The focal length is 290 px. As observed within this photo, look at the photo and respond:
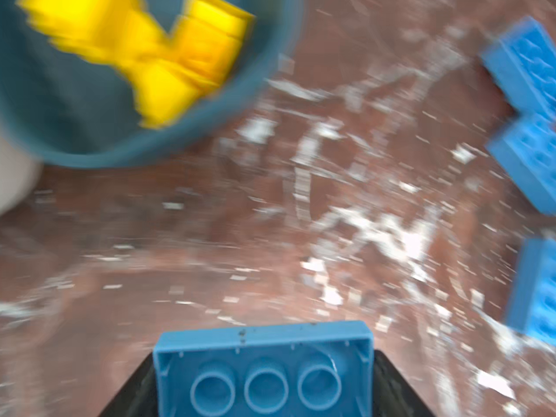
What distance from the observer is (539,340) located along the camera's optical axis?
0.205 metres

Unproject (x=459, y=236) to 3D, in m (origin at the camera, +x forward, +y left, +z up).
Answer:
(0.224, -0.134, -0.019)

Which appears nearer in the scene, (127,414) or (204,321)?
(127,414)

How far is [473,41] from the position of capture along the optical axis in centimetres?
23.5

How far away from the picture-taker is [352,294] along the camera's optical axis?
21.2 cm

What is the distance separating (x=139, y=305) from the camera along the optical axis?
0.197 metres

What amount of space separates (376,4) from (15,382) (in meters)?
0.356

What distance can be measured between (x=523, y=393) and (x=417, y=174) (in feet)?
0.539

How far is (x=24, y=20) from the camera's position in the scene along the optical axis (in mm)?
192

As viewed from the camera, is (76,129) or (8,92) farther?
(76,129)

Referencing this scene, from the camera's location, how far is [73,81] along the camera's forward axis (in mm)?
196

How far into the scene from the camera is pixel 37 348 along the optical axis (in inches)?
7.42

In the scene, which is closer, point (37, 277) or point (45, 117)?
point (45, 117)

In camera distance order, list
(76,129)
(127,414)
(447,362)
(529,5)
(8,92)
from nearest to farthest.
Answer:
(127,414) < (8,92) < (76,129) < (447,362) < (529,5)

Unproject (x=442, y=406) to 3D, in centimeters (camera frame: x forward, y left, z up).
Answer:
(21.4, -11.5, -12.9)

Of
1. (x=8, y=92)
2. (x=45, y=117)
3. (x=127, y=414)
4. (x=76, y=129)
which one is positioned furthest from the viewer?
(x=76, y=129)

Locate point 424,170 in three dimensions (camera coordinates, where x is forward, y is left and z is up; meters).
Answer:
(0.224, -0.109, 0.027)

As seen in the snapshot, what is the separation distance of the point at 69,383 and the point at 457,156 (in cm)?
31.1

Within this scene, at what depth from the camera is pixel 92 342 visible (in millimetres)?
192

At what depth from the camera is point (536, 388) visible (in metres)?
0.222

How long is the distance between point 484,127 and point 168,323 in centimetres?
26.9

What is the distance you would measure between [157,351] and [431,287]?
0.200 meters

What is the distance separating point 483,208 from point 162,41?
0.251 meters
